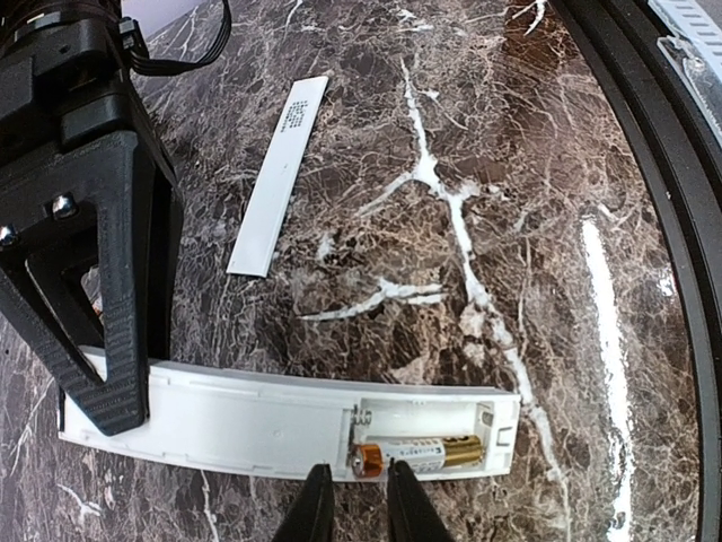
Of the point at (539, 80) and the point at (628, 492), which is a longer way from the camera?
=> point at (539, 80)
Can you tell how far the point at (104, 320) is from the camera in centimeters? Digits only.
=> 8.8
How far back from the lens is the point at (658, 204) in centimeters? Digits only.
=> 14.2
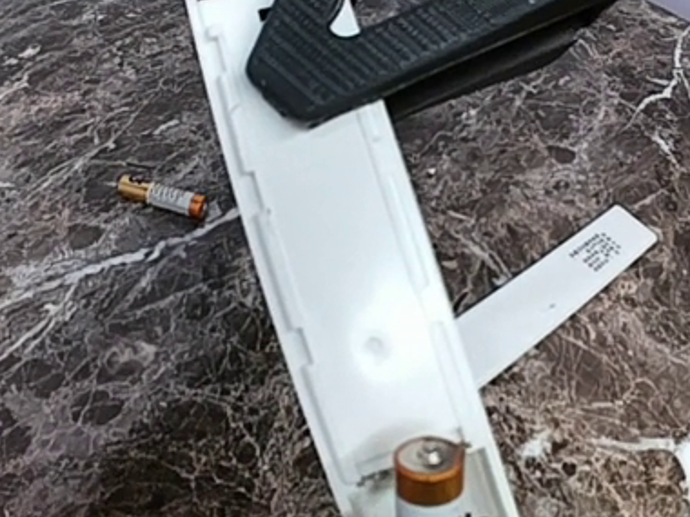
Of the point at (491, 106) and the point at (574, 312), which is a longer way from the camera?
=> point at (491, 106)
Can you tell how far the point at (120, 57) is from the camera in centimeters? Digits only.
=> 35.1
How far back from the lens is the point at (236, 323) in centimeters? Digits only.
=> 24.0
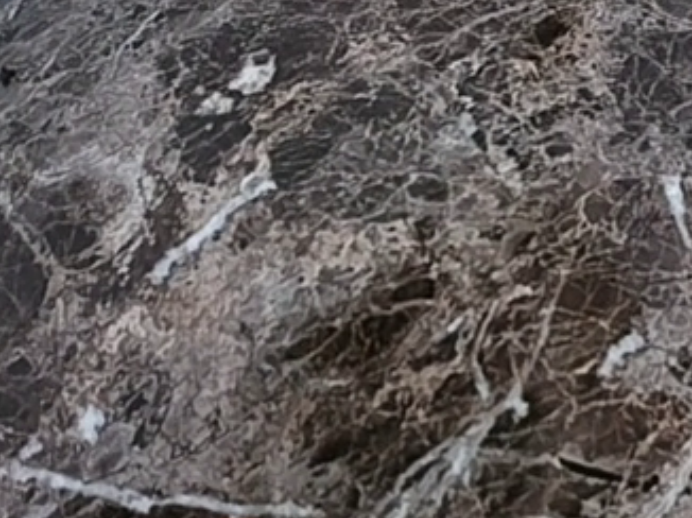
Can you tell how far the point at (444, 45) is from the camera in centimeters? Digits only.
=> 21.6
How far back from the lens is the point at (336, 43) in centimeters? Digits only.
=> 21.7
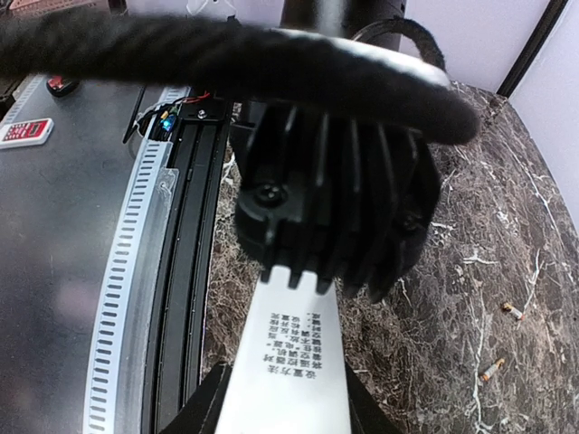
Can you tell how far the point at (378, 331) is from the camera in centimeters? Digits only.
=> 32.7
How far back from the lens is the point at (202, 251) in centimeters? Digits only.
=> 35.6
